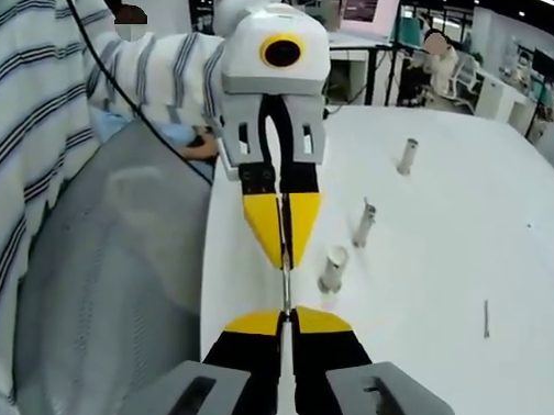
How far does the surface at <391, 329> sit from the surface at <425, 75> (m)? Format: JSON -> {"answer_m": 2.448}
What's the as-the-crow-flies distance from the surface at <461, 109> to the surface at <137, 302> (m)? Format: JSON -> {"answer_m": 3.667}
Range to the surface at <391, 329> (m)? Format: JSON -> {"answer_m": 0.196}
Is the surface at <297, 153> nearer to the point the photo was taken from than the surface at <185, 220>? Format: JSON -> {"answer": true}
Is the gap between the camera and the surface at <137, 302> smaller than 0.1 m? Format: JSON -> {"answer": false}
